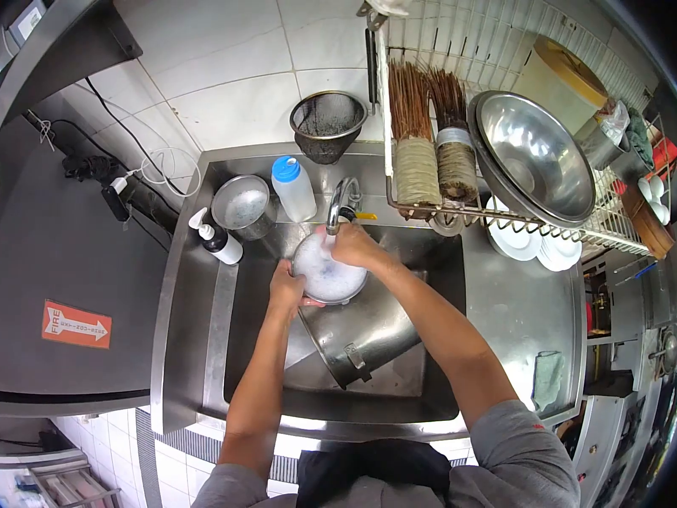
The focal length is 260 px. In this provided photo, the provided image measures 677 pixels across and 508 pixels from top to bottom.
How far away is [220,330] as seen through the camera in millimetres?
612

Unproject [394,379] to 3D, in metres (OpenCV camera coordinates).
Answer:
(0.219, 0.468, 0.881)

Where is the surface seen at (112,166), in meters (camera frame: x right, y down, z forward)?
(-0.590, -0.244, 0.464)

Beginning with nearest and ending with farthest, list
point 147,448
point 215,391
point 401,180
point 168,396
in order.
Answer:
point 401,180
point 168,396
point 215,391
point 147,448

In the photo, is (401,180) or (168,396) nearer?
(401,180)

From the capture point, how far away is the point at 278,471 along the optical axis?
1.048 m

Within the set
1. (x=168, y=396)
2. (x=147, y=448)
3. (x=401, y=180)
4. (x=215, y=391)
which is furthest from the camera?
(x=147, y=448)

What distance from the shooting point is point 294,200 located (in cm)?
60.7

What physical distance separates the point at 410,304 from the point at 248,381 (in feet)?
0.927

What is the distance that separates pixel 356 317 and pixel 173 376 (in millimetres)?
476

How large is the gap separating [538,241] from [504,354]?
0.321 metres

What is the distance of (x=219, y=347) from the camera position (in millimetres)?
596

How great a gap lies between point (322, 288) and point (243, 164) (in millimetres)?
436

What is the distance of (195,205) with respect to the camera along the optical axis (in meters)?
0.555

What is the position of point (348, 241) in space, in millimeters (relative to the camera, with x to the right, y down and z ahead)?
(17, -22, 443)

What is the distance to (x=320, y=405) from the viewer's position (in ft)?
2.781

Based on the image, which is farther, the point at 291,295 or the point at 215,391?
the point at 215,391

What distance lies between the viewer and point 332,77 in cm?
40.1

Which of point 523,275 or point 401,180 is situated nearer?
point 401,180

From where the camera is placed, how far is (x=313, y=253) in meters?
0.552

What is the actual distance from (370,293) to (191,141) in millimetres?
620

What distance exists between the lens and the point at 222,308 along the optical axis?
629 mm

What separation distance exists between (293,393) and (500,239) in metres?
0.893
